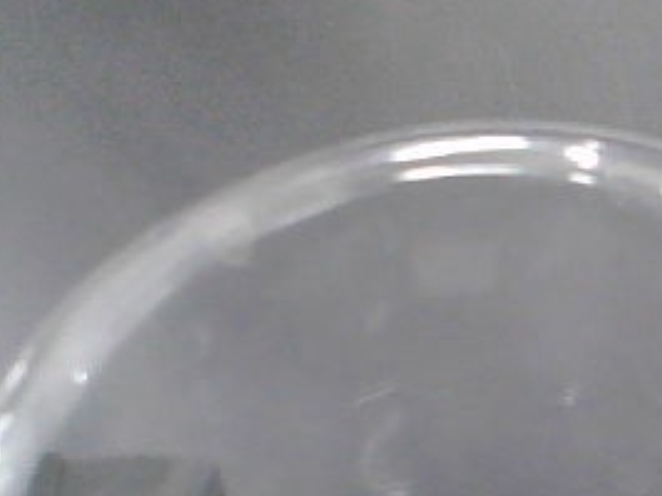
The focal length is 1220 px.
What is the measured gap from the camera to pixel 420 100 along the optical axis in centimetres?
30.6

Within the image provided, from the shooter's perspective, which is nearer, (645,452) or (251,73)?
(645,452)

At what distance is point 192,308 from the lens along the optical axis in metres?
0.117

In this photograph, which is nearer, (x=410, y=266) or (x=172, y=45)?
(x=410, y=266)

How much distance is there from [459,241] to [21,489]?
48 mm

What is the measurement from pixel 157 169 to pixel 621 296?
198 millimetres

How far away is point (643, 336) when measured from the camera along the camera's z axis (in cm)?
11.6

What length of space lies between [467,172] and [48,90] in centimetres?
23.3

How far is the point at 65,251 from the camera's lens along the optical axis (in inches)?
11.08

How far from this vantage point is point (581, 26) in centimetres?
32.1

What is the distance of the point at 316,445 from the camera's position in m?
0.123

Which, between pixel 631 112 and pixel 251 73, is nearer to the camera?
pixel 631 112

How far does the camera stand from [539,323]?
0.123 m

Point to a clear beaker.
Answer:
(452, 484)

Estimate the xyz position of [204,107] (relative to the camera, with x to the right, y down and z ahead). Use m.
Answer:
(-0.032, -0.036, 0.319)

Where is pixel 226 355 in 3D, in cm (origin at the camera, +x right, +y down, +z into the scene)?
(-1.0, 1.0, 11.9)

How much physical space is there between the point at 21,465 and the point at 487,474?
4.5 centimetres

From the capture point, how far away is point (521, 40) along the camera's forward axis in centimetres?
32.0
